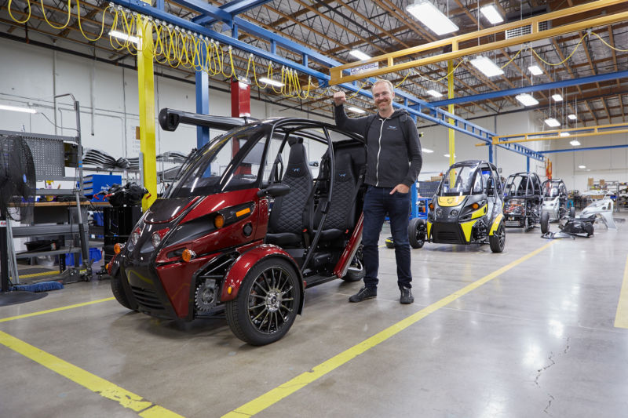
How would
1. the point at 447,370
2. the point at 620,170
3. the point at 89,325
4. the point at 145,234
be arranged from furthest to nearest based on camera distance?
the point at 620,170 → the point at 89,325 → the point at 145,234 → the point at 447,370

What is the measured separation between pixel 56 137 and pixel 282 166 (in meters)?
3.59

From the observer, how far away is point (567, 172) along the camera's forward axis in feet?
102

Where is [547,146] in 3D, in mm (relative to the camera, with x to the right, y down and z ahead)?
(16238, -4367, 27516)

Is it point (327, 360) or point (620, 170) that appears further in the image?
point (620, 170)

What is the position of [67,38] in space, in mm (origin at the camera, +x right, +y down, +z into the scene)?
(-7944, -5498, 12773)

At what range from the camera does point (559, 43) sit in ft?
47.2

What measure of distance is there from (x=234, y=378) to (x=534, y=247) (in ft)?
24.4

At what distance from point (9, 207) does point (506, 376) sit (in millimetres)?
4974

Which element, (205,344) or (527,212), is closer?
(205,344)

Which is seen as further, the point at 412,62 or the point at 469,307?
the point at 412,62

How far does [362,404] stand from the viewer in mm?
1937

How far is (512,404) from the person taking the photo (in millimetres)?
1914

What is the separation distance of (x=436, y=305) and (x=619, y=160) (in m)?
33.2

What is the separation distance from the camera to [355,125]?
3955 mm

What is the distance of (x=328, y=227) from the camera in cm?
418

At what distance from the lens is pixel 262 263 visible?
274cm

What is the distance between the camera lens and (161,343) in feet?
9.30

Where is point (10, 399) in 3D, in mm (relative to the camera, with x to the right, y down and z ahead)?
(-1568, 986, 2045)

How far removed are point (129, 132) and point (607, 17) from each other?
14757 millimetres

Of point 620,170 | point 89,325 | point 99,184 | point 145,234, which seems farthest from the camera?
point 620,170

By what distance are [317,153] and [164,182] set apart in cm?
1279

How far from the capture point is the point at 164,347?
276cm
